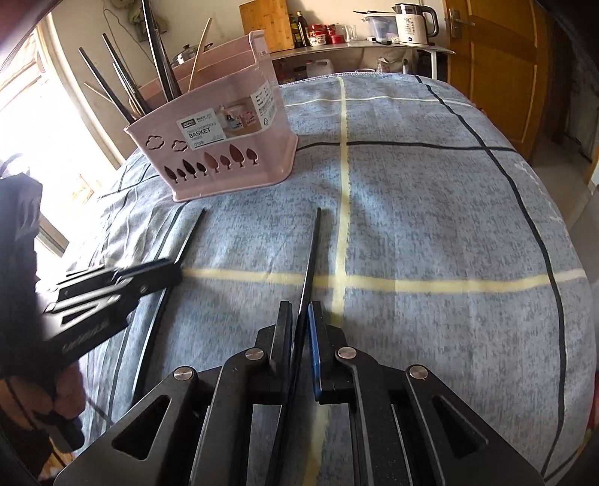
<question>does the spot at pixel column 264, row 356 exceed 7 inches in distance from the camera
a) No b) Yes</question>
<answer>a</answer>
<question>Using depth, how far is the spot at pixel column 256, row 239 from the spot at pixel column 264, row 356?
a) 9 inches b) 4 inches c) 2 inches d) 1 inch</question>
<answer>b</answer>
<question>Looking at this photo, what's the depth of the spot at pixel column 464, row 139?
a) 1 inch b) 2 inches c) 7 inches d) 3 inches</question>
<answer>c</answer>
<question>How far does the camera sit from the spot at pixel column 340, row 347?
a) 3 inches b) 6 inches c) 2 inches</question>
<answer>a</answer>
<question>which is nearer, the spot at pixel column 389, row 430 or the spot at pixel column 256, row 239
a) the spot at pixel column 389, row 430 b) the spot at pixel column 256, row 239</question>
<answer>a</answer>
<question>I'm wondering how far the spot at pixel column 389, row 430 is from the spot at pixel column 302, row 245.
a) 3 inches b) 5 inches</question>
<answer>b</answer>
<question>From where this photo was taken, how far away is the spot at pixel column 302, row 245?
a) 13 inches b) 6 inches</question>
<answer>b</answer>
